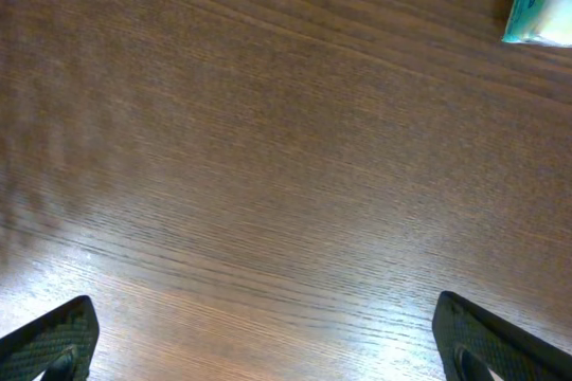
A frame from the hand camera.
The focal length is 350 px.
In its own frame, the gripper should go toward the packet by 11 centimetres right and 7 centimetres up.
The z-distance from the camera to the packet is 12 centimetres.
